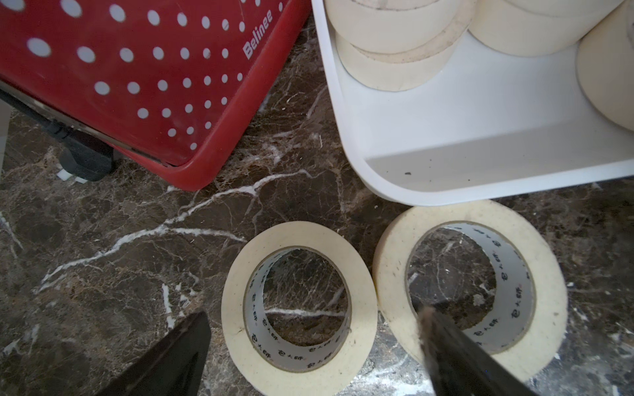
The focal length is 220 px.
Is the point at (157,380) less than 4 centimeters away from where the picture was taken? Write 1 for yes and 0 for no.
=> 0
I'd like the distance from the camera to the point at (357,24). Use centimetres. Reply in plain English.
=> It's 16.6 centimeters away.
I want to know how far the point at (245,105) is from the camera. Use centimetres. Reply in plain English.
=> Depth: 20.4 centimeters.
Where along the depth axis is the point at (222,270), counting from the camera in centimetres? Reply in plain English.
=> 21.0 centimeters.
